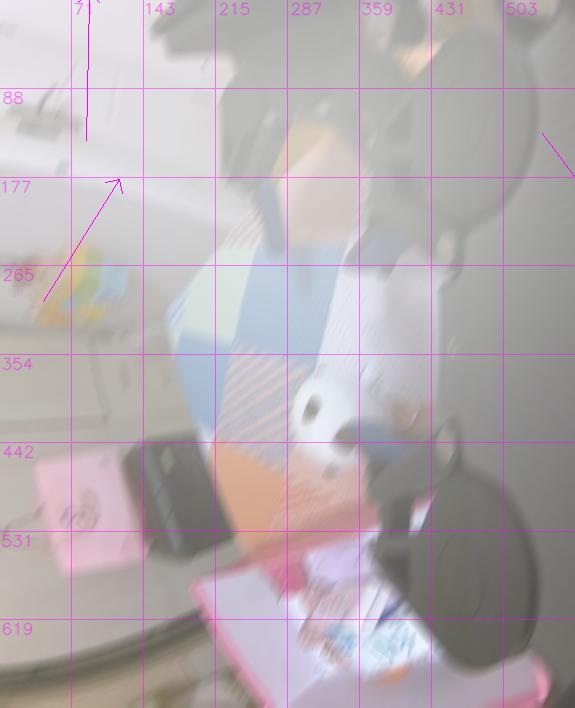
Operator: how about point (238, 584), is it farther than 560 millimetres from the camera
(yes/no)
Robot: no
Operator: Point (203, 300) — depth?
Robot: 440 millimetres
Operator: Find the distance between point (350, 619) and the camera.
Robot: 181 millimetres
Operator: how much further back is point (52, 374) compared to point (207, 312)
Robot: 516 millimetres
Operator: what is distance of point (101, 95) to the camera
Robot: 707 millimetres
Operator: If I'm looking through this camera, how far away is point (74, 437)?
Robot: 888 millimetres
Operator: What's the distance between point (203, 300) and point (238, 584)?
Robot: 357 millimetres
